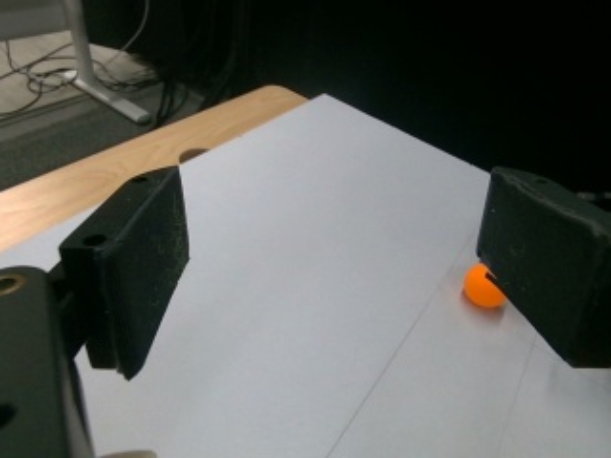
how far is it the spot at (x=195, y=92) to the spot at (x=529, y=283)
Give it in centimeters. A rough figure will do. Digits only.
212
For the log: distance between the spot at (x=191, y=428) and the spot at (x=329, y=325) (centimeters)? A rough figure will do. Digits only.
13
Tell me how far into the scene the spot at (x=191, y=428) sits, measured from the camera. Give it in centimeters. A rough figure will do. Digits only.
26
